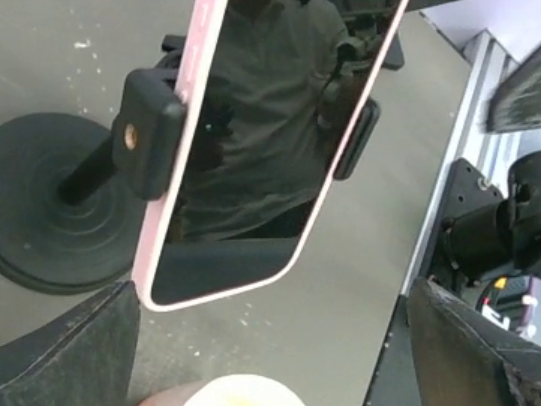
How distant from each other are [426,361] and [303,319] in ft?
0.979

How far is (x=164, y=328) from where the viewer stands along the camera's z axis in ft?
1.190

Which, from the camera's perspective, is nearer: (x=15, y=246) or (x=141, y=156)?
(x=141, y=156)

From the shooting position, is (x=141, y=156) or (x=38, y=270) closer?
(x=141, y=156)

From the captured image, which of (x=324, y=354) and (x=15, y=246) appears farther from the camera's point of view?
(x=324, y=354)

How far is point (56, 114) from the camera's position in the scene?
0.361 m

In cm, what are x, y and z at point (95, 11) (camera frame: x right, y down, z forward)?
(-12.3, -13.4, 41.3)

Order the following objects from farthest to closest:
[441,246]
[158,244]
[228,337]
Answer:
[441,246] > [228,337] > [158,244]

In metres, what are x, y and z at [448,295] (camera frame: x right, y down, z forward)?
(0.040, 0.021, 0.130)

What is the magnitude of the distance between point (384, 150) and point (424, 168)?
0.052 metres

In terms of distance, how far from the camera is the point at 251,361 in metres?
0.389

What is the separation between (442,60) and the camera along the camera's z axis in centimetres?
64.3

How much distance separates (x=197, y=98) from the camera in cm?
16.8

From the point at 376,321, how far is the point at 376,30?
0.315 m

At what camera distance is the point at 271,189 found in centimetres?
21.3

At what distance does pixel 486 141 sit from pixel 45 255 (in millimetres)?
483

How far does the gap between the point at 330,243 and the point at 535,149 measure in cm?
35.5

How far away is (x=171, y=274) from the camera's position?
21.0cm

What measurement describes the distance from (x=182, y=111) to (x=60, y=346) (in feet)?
0.283

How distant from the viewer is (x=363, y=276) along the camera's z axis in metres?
0.471

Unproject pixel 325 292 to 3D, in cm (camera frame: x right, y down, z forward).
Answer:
(4.2, 6.9, 44.4)

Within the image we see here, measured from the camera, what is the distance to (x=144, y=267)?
8.00 inches

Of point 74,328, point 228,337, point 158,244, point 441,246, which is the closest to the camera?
point 74,328
